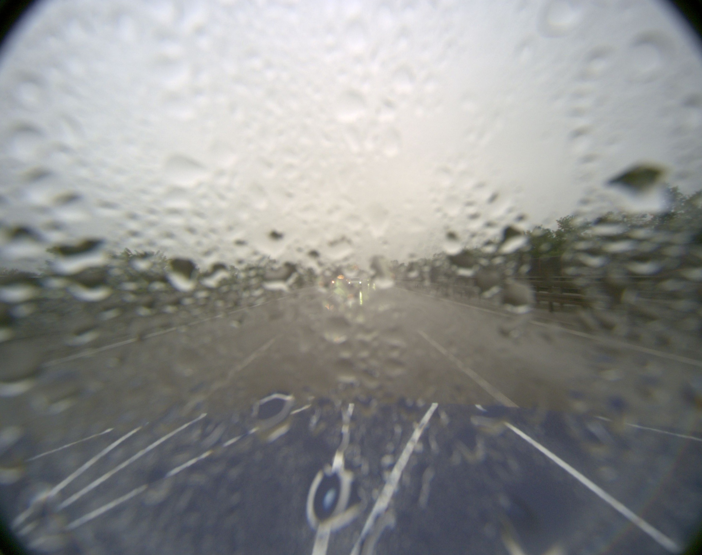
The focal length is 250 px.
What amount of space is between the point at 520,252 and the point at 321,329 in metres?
47.5

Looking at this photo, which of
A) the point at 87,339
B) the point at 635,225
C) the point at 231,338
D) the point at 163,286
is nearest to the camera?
the point at 231,338

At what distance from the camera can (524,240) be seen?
4188 cm

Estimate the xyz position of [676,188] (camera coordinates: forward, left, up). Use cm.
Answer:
(2573, -3382, 956)

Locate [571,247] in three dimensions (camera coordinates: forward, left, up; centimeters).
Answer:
(3432, -3057, 456)

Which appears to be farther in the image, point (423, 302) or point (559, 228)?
point (559, 228)

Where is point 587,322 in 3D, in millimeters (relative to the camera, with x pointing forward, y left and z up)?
(7617, -7276, -1301)

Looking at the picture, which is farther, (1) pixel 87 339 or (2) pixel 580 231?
(2) pixel 580 231

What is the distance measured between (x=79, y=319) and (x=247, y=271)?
39367 millimetres

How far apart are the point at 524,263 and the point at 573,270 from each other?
31.2 ft

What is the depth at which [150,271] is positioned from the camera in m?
20.4

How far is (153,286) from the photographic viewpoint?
20.5 meters

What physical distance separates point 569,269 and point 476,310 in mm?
31118

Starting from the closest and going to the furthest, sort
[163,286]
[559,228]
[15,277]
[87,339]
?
[87,339] → [163,286] → [559,228] → [15,277]

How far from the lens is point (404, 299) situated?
15.4m

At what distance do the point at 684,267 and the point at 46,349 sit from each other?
38.9 metres

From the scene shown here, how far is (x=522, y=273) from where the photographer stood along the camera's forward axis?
4134 cm

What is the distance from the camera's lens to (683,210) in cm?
2307

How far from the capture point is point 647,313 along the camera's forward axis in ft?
8.43

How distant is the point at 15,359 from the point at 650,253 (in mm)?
39947

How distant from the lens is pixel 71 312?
8.66 metres

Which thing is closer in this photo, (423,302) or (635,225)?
(423,302)

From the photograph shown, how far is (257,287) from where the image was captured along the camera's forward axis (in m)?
25.0
